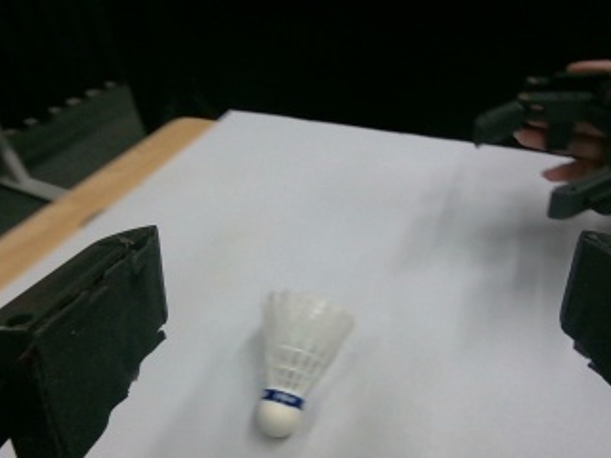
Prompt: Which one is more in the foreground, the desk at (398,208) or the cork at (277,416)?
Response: the cork

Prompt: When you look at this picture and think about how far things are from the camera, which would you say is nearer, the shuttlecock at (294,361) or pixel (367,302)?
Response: the shuttlecock at (294,361)

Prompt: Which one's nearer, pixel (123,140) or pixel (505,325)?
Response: pixel (505,325)

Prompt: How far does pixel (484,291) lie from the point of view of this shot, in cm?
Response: about 32.0 centimeters

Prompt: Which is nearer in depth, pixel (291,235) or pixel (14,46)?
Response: pixel (291,235)

